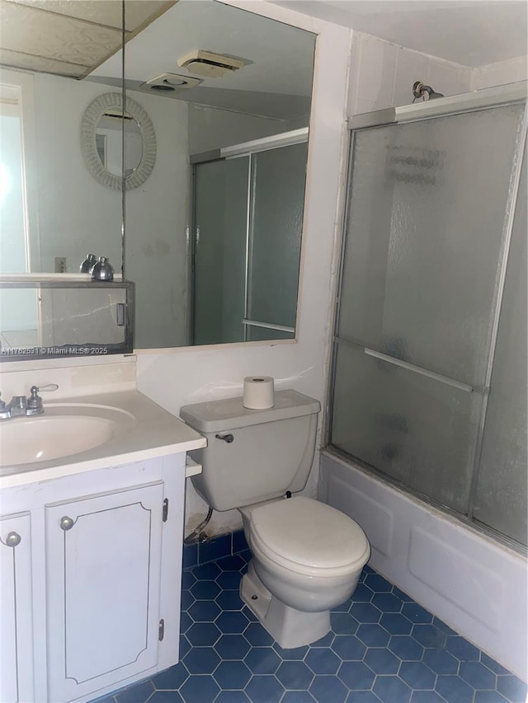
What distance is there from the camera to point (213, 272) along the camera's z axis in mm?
2160

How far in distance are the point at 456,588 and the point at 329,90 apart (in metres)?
1.89

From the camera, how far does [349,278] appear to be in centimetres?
227

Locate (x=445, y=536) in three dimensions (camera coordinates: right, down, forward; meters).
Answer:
(0.62, 0.64, 1.87)

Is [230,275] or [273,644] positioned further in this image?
[230,275]

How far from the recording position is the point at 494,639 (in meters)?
1.73

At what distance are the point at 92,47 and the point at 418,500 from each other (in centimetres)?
190

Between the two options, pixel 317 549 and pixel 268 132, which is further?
pixel 268 132

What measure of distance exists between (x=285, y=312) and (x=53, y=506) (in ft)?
4.06

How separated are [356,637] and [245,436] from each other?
0.79 metres

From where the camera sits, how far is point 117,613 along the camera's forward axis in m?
1.49

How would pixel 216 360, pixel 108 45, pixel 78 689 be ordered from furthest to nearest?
pixel 216 360
pixel 108 45
pixel 78 689

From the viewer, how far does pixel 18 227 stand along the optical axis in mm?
1624

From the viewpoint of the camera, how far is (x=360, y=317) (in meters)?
2.22

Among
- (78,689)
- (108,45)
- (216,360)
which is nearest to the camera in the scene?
(78,689)

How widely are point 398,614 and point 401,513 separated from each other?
35 cm

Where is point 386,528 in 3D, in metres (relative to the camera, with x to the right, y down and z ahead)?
(0.48, 0.69, 2.12)

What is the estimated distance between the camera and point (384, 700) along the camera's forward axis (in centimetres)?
162

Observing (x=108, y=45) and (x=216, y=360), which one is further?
(x=216, y=360)

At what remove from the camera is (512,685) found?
1.66m

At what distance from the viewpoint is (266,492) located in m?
2.02

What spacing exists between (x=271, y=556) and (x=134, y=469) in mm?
548

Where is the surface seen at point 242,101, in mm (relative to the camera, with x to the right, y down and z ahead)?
(-84, -960, 2084)
